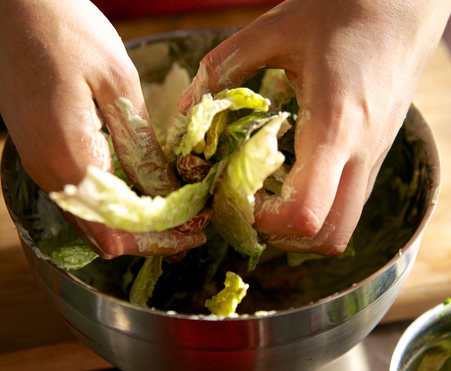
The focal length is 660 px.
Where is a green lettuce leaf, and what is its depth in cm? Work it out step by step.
Location: (130, 205)
Endpoints: (52, 199), (203, 205)
Apparent span = √((203 − 52)² + (205 − 199)²) = 151 px
True span ≈ 8.5 cm
Distance from the camera = focal length × true span ÷ apparent span = 660 × 8.5 ÷ 151 = 37.2 cm
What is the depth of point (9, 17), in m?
0.449
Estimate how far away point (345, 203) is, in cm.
44.1
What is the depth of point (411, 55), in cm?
47.2
